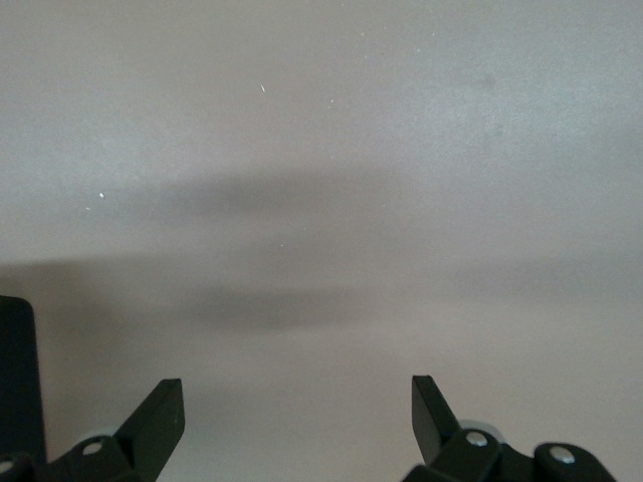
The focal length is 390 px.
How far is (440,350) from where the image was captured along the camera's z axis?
0.308 m

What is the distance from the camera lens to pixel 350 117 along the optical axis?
0.276 meters

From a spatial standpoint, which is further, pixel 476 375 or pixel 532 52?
pixel 476 375

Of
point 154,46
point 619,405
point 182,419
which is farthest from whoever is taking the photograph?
point 619,405

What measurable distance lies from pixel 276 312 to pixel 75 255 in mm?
178

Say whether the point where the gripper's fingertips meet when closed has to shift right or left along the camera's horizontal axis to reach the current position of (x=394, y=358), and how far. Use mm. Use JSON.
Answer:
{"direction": "right", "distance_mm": 68}

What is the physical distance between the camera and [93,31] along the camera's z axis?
11.13 inches

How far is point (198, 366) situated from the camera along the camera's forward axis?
33.7cm

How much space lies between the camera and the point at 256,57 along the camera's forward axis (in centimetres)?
27.4

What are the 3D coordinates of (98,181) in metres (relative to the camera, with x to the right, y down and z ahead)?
(-0.180, -0.049, 0.309)

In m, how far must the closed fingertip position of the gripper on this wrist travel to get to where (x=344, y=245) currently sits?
0.148

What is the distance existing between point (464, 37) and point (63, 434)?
48.5 cm

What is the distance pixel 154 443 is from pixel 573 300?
29.1cm

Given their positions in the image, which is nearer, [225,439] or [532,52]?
[532,52]

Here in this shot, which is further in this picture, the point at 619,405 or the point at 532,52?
the point at 619,405

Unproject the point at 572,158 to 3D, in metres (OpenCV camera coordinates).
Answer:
(0.171, -0.058, 0.265)

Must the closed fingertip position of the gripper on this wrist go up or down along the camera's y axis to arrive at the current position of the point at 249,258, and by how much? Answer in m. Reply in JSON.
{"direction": "up", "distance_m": 0.047}

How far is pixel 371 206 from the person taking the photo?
288mm

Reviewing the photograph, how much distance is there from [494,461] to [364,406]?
0.807 feet

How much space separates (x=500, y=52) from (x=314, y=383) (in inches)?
11.17

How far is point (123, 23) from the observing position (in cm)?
27.9

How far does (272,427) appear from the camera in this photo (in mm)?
342

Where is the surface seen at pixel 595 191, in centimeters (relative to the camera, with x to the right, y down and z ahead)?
(18.9, -3.6, 26.8)

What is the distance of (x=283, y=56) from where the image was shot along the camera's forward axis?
272 mm

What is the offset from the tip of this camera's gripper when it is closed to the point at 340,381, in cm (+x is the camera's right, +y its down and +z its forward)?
(2.4, 5.6, 16.0)

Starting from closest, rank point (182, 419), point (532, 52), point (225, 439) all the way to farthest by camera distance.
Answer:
point (182, 419) < point (532, 52) < point (225, 439)

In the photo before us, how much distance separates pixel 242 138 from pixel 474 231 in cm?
18.4
